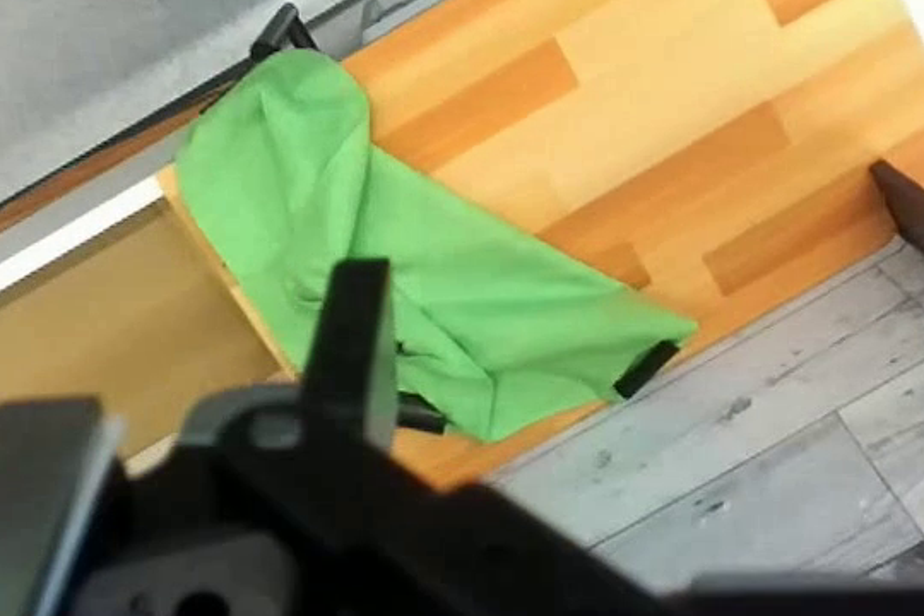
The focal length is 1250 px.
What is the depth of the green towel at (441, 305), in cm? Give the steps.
Physical size ≈ 26.2 cm
Edge pixels: (194, 126), (578, 405)
Size in the image = √((578 − 194)² + (405 − 126)²) = 475 px
Depth = focal length × physical size ÷ size in the image = 1250 × 26.2 ÷ 475 = 68.9 cm
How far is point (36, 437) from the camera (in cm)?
10.9
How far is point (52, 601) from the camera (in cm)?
8.9
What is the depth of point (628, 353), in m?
0.704
